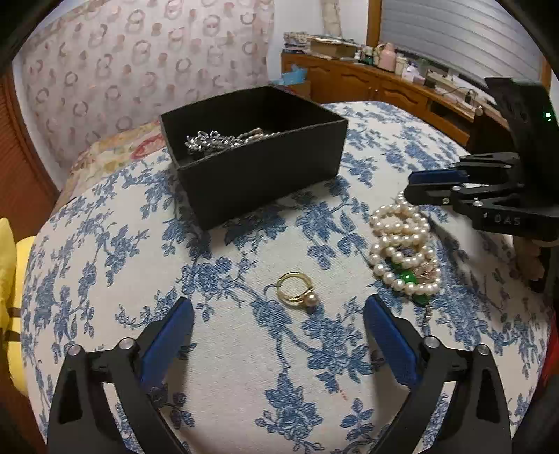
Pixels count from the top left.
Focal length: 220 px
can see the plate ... False
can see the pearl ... True
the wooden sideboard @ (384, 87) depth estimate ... 101.4 centimetres
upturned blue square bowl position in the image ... Not in the image
